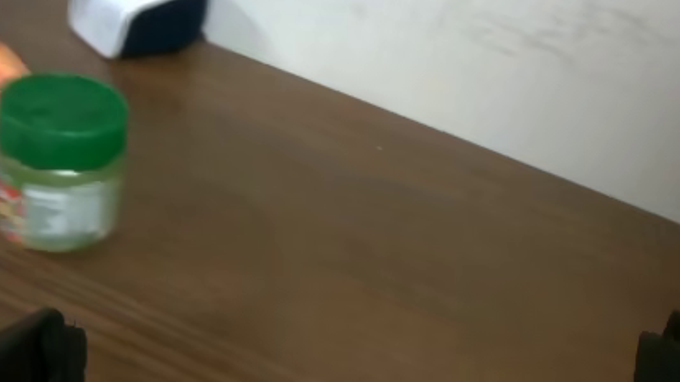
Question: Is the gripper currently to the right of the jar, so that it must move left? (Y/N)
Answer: Y

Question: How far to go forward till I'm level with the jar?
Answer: 0.170 m

